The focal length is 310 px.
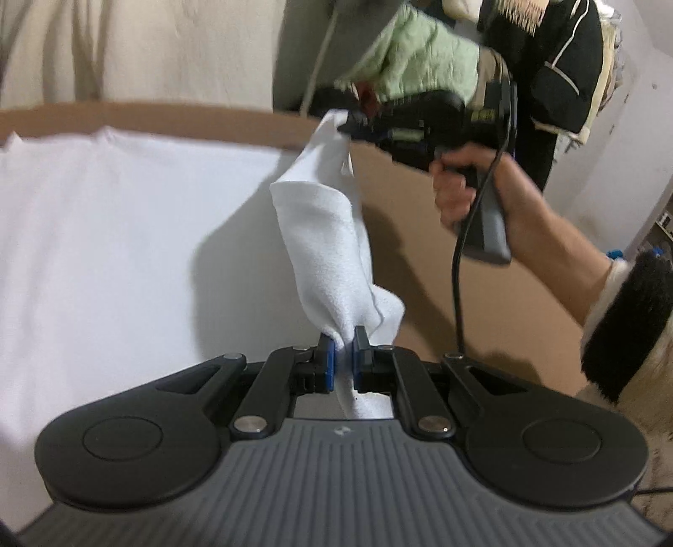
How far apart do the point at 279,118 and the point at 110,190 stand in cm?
36.9

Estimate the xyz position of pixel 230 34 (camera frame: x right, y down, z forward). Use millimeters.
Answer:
(-266, -571, 571)

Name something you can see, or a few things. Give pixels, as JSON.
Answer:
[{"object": "sleeve", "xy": [623, 328]}, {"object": "black cable", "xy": [457, 269]}]

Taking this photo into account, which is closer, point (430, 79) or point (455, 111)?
point (455, 111)

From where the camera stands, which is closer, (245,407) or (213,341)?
(245,407)

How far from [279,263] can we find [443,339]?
6.02 inches

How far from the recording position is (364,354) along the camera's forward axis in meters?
0.11

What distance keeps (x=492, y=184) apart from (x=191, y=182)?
27.9 centimetres

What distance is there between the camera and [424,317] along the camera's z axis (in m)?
0.27

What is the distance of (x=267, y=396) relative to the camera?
74 mm

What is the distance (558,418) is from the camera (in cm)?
5.4

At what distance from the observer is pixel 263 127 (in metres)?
0.47

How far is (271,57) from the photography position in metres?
0.66

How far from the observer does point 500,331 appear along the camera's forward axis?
0.29m

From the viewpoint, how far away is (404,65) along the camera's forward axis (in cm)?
88.5

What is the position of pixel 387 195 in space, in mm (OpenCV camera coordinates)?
(63, -98, 407)

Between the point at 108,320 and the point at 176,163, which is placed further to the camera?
the point at 176,163

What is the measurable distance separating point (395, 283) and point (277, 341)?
5.18 inches
